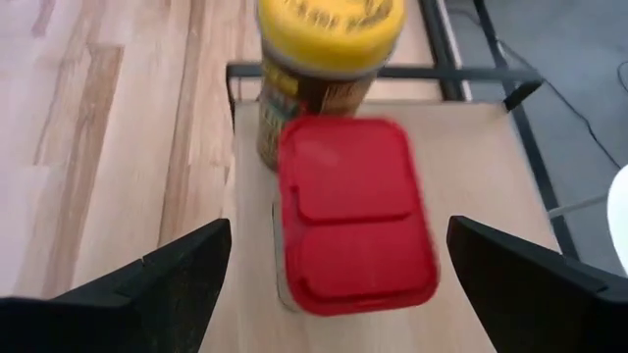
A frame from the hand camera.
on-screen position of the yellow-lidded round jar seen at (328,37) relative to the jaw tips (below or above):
above
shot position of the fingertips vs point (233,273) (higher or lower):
higher
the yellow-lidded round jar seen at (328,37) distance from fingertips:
2.4 inches
